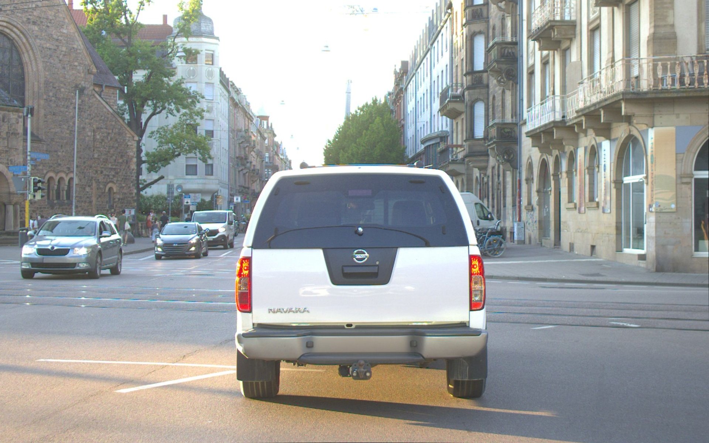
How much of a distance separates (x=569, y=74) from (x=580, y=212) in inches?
228

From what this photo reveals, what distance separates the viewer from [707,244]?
33.0 m

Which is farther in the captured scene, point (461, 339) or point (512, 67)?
point (512, 67)

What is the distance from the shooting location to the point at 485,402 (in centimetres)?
924

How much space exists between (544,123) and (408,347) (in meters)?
40.2

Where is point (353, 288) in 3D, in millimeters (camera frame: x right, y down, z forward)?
(13, 469, 8370)

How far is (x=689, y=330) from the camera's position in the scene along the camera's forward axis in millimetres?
16190

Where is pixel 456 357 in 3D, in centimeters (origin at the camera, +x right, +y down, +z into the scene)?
(68, 92, 828)

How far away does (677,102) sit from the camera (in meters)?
33.0

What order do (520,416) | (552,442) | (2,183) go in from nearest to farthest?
(552,442), (520,416), (2,183)

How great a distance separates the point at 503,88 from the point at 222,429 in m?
59.0

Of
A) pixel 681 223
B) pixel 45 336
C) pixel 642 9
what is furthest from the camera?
pixel 642 9

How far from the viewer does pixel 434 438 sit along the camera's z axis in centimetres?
833

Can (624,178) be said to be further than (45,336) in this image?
Yes

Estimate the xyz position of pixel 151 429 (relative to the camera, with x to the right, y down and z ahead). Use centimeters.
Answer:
(-140, 147, 881)

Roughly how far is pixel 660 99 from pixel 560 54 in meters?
16.9

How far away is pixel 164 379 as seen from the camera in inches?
443

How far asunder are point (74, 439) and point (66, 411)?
44.1 inches

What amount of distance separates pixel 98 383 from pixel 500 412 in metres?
3.85

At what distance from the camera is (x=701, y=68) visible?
32.6 metres

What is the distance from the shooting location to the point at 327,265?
842 centimetres

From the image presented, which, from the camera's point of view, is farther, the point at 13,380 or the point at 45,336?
the point at 45,336

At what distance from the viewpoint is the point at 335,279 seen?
27.5 ft
